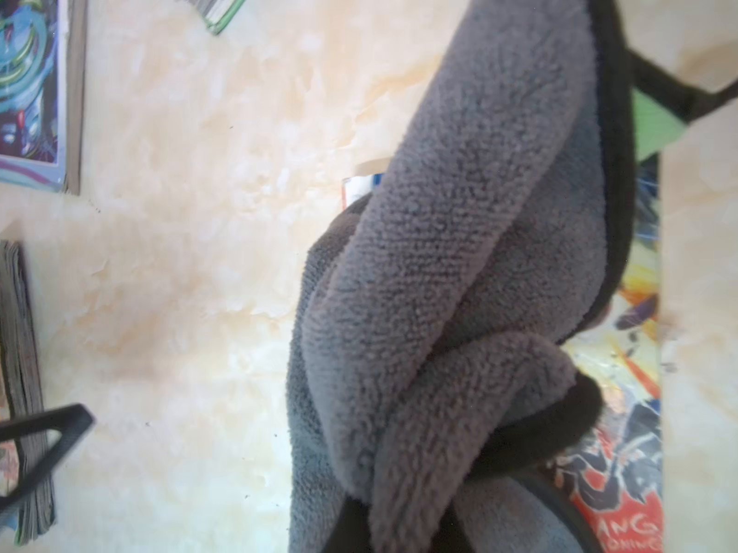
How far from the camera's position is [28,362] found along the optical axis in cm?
31.6

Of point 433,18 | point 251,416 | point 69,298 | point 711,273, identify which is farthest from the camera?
point 69,298

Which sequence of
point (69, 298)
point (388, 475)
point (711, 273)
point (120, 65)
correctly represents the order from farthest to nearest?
point (69, 298) > point (120, 65) > point (711, 273) > point (388, 475)

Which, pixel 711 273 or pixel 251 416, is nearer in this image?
pixel 711 273

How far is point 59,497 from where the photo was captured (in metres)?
0.316

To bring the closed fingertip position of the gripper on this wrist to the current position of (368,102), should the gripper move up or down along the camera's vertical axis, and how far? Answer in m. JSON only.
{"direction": "up", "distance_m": 0.145}

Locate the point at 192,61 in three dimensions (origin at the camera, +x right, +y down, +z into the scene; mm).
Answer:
(-126, -144, 229)

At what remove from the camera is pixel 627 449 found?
0.425 feet

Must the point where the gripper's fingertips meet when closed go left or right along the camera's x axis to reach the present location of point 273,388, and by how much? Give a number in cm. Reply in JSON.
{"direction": "left", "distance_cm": 7.1}

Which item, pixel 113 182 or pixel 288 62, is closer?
pixel 288 62

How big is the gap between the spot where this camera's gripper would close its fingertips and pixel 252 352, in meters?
0.154

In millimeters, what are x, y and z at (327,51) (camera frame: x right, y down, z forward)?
(-25, -129, 191)

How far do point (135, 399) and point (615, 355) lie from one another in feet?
1.092

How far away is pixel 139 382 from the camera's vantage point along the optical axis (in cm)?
26.4

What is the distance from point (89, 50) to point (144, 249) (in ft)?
0.525

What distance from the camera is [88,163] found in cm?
27.2

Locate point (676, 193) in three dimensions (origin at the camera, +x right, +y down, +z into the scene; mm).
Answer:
(141, -35, 132)

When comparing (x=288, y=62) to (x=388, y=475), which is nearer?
(x=388, y=475)

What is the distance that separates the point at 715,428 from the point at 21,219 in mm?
525

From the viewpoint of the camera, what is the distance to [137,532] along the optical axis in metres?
0.278

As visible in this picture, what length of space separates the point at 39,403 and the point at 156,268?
199 mm

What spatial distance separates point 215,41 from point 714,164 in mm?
296

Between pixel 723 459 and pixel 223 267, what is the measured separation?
29.3 cm

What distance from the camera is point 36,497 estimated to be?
312mm

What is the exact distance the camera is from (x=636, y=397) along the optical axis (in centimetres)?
12.7

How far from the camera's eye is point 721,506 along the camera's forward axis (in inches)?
5.26

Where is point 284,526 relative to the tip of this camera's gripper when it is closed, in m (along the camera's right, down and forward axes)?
(-0.065, 0.112, 0.126)
